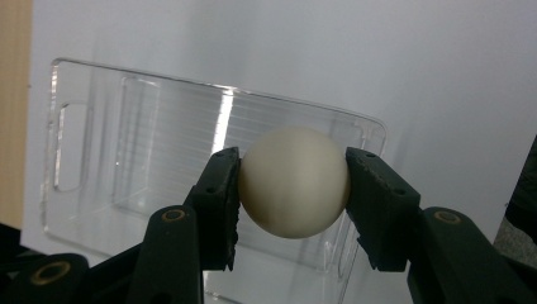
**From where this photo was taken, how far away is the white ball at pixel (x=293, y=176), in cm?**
7.9 centimeters

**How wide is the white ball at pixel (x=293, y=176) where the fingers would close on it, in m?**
0.034 meters

